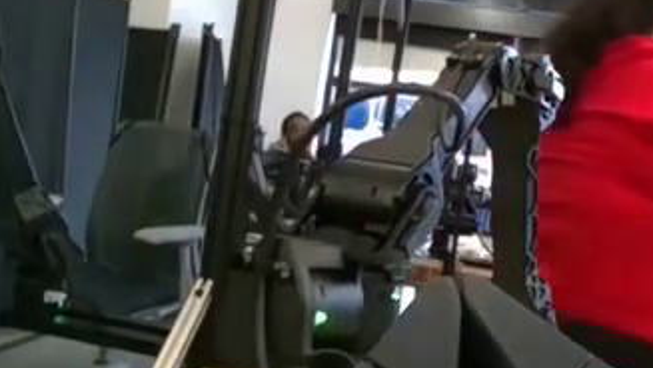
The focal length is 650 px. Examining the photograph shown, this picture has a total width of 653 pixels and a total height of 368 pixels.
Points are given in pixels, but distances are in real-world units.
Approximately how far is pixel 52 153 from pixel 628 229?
2969 mm

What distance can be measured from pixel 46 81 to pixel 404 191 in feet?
10.697

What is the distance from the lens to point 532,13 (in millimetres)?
4223

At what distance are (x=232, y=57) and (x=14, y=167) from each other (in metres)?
0.296

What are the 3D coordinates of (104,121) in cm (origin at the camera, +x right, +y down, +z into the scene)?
(-117.1, -33.5, 367.0)

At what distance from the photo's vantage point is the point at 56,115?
337.8 centimetres

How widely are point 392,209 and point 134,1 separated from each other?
367.1 cm

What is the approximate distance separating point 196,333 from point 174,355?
4.3 centimetres

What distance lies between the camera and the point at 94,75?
11.804ft

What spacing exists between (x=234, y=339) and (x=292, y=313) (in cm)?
45.7

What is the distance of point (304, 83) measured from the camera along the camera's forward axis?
3.839 meters

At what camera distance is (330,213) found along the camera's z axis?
0.416 m

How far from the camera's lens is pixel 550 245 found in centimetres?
109.4

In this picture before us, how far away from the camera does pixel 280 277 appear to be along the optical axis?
0.362m

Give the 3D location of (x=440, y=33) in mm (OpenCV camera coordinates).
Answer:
(777, -1015, 4350)

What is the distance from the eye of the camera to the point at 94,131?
3615mm

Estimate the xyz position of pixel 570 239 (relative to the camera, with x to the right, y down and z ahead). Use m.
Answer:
(0.418, 0.094, 1.070)

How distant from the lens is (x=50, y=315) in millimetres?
862
